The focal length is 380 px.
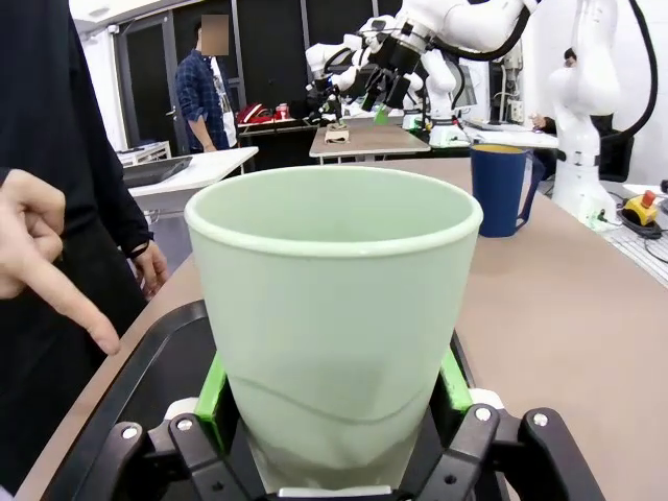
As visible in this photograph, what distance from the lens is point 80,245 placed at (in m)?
0.383

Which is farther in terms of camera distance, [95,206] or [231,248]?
[95,206]

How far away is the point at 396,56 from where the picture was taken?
2.132 feet

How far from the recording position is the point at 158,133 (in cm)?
467.8

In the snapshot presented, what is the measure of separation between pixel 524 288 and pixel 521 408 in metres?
0.166

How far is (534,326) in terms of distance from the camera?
0.961 ft

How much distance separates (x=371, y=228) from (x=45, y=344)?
37.3 cm

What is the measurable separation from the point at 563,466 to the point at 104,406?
0.285 meters

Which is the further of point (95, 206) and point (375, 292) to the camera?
point (95, 206)

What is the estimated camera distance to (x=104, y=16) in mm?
3399

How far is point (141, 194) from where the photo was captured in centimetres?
97.8

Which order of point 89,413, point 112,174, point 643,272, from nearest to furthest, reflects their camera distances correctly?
point 89,413 → point 643,272 → point 112,174

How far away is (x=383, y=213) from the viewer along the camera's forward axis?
13.5 centimetres

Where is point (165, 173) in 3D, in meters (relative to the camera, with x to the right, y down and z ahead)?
(-0.515, -0.255, 1.062)

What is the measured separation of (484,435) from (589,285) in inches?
13.53

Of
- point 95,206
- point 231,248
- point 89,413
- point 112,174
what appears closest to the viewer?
point 231,248

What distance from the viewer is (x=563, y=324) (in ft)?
0.949

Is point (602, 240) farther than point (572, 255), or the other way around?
point (602, 240)

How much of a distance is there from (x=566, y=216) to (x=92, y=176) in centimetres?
71.4

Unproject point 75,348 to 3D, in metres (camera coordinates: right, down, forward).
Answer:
(-0.285, 0.101, 0.341)

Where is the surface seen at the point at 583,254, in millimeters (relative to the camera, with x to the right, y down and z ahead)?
(317, -4, 405)

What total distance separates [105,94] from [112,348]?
543.8 cm

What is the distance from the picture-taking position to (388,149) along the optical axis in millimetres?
1723
